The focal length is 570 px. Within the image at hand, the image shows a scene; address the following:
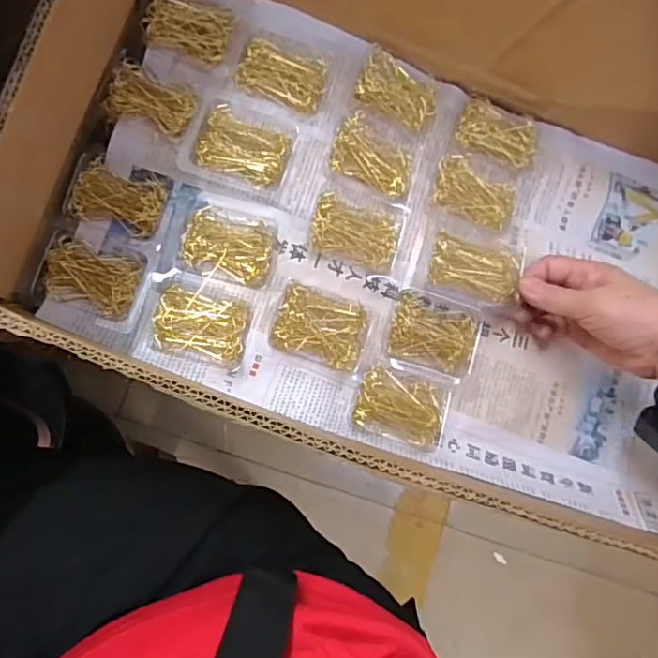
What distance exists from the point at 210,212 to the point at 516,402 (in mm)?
307

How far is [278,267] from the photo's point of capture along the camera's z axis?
0.461 meters

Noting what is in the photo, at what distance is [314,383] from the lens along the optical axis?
1.527 feet

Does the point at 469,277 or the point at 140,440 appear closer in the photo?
the point at 469,277

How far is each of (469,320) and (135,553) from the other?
1.043 ft

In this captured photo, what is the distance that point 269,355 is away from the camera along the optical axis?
0.453m

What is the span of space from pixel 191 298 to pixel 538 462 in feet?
1.061

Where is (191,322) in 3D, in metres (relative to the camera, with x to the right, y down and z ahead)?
(-0.112, -0.005, 0.440)

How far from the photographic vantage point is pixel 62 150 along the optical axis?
39.4cm

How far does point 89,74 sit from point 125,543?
329 mm

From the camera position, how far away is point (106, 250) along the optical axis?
0.440 meters

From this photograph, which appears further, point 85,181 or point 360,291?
point 360,291

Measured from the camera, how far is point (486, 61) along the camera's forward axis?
1.591 feet

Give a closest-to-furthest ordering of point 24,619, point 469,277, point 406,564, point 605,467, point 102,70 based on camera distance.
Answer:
point 24,619 < point 102,70 < point 469,277 < point 605,467 < point 406,564

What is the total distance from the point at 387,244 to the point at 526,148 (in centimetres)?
15.9

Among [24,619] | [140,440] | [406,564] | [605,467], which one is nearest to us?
[24,619]

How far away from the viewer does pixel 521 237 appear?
20.94 inches

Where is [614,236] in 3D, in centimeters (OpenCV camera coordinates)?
(25.0, -8.4, 55.7)

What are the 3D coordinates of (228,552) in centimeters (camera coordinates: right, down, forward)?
(-7.1, 15.1, 37.9)

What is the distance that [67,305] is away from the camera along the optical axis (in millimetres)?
418

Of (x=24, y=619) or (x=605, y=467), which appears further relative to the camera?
(x=605, y=467)

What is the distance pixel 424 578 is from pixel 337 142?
865mm

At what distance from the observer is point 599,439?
1.762 feet
